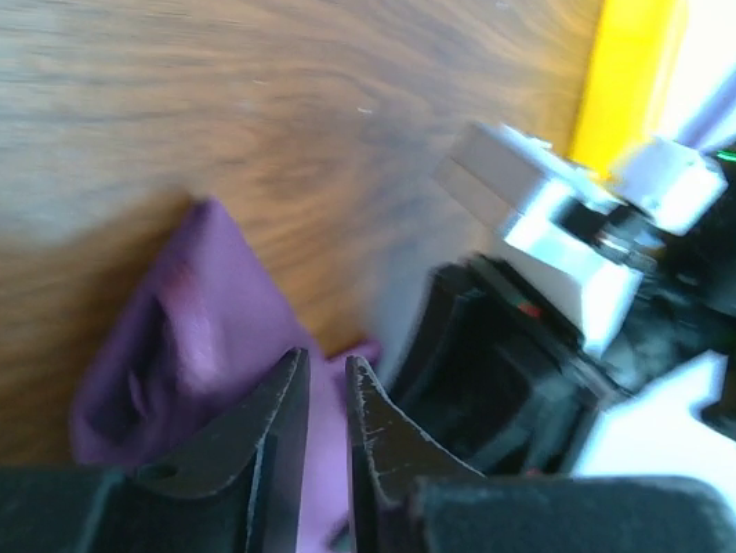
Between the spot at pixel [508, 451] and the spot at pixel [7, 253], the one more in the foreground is the spot at pixel [7, 253].
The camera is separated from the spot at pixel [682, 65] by 66.4 centimeters.
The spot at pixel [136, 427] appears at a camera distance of 11.5 centimeters.
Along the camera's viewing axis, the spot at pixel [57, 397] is 11.3 centimeters out.
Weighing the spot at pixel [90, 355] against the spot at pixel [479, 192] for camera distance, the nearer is the spot at pixel [90, 355].
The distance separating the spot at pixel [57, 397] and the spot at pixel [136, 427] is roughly 1.8 centimeters.
